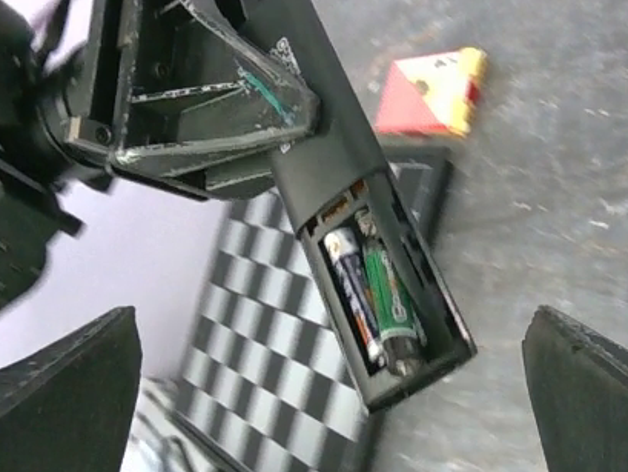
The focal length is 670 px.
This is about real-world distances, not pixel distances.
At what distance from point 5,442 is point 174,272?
0.75 m

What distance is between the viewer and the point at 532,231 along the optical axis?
17.15 inches

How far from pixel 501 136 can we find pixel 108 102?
307mm

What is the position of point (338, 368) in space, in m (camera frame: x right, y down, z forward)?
(0.020, 0.105, 0.525)

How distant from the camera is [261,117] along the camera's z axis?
22.2 centimetres

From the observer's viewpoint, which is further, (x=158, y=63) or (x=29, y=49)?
(x=29, y=49)

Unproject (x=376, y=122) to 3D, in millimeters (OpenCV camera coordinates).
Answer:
(55, -97, 570)

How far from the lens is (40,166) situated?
0.33m

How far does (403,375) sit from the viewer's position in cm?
17.5

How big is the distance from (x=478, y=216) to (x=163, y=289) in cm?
47.0

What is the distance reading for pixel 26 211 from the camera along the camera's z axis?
0.33 metres

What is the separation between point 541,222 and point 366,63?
0.28 metres

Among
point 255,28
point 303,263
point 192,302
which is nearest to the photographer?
point 255,28

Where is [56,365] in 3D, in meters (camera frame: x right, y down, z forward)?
(-0.041, 0.021, 0.108)

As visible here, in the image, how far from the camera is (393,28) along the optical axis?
619mm

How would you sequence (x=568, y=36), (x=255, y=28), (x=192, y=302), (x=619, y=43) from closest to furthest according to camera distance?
(x=255, y=28) < (x=619, y=43) < (x=568, y=36) < (x=192, y=302)

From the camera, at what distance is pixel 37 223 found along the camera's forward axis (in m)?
0.33

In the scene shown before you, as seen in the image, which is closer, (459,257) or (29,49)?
(29,49)

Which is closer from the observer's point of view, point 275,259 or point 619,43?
point 619,43

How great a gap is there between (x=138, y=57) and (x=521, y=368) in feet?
0.98

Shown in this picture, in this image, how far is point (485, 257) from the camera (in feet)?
1.51

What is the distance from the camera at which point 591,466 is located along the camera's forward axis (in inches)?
4.22

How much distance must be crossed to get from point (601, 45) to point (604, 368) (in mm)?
387
